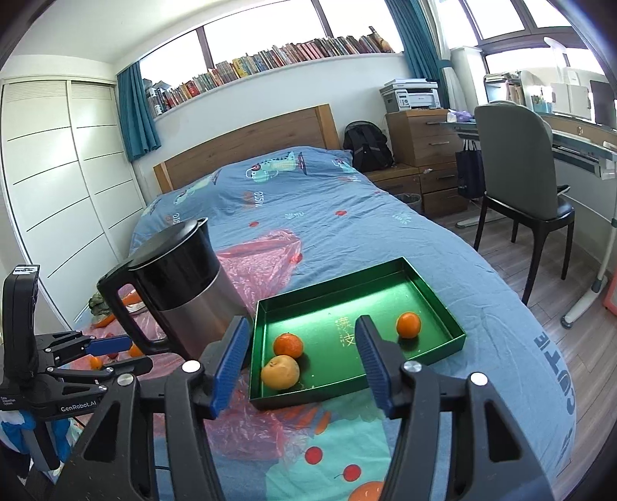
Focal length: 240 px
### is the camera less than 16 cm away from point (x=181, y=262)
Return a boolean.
False

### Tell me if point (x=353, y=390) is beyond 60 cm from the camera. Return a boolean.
False

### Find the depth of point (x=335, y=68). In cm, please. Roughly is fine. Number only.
144

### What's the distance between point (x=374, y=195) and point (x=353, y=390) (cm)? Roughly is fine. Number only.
84

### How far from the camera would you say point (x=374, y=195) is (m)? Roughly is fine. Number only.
0.94

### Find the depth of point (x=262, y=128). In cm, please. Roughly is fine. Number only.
163

